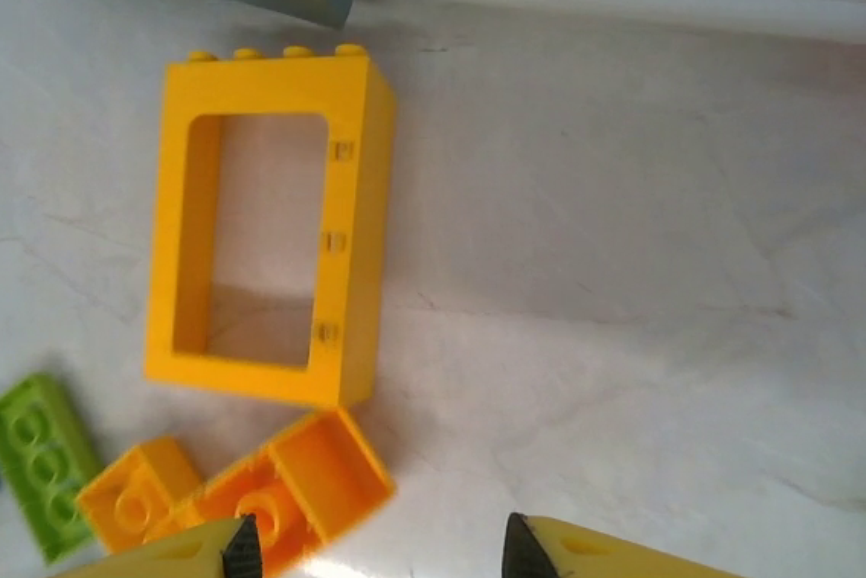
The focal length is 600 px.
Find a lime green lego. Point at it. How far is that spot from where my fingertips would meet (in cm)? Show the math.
Where the fingertips would meet: at (380, 548), depth: about 9.3 cm
Lime green lego: at (34, 433), depth: about 22.3 cm
Forward = object depth - fingertip depth = 22.3 - 9.3 = 13.0 cm
Right of the fingertips: about -12.8 cm
Down from the fingertips: about 0.7 cm
Distance = sqrt(forward^2 + right^2 + down^2) = sqrt(13.0^2 + (-12.8)^2 + 0.7^2) = 18.3 cm
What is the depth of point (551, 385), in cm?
17.8
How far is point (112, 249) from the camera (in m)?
0.22
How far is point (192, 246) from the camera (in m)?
0.19
